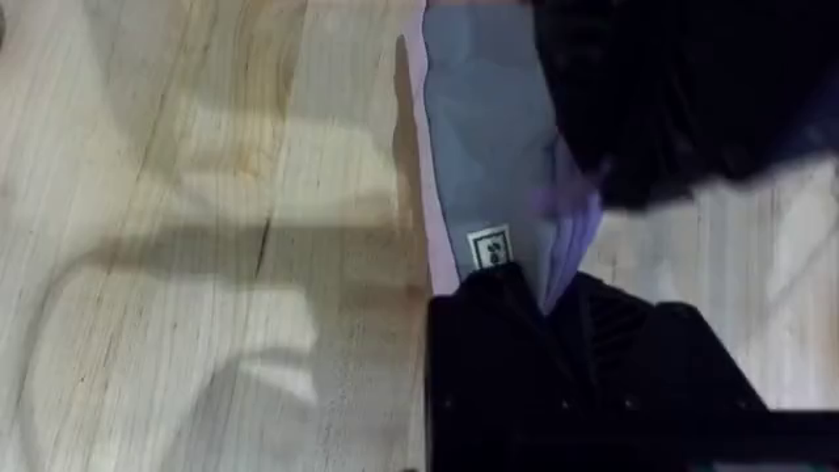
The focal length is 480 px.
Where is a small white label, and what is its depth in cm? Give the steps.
Location: (488, 247)
Opposite edges: (473, 251), (508, 242)
Size in the image = √((508 - 473)² + (251 - 242)²) = 36 px
Actual size ≈ 1.5 cm
Distance from the camera = focal length · actual size / size in the image = 480 · 1.5 / 36 = 20.0 cm
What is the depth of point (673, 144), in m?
0.11
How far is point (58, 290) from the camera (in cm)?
22.8
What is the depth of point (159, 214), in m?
0.24
